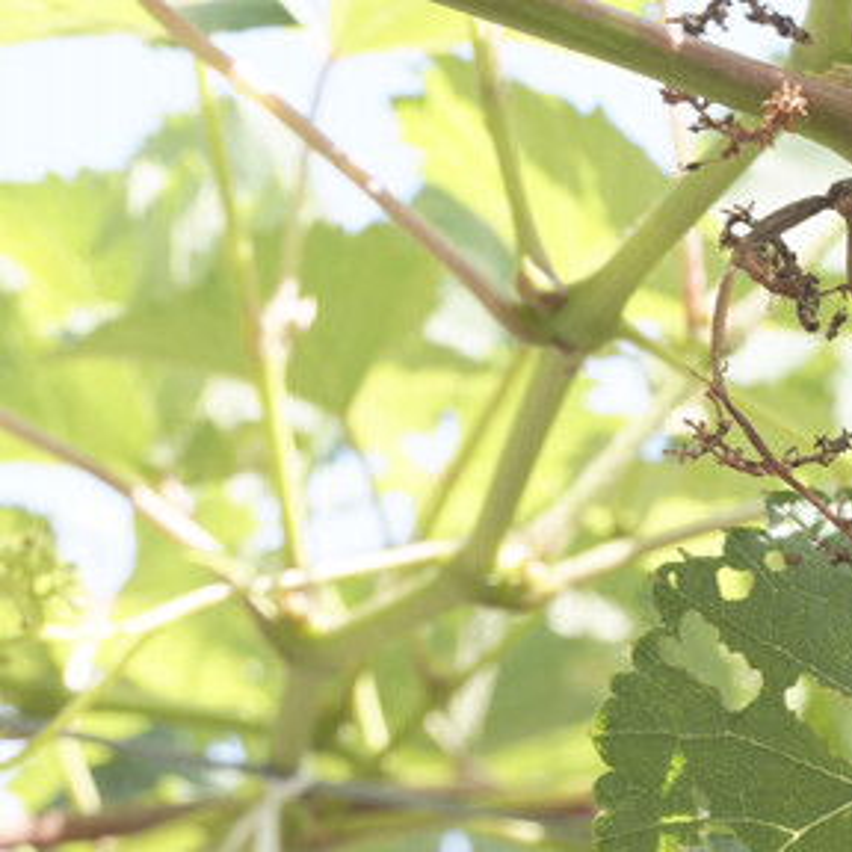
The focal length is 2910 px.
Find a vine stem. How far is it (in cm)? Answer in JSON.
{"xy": [261, 341], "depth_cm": 63.8}
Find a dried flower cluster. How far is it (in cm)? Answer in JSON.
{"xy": [732, 128], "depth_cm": 45.3}
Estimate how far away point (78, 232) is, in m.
0.825
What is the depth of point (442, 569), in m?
0.605
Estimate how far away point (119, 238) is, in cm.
83.9
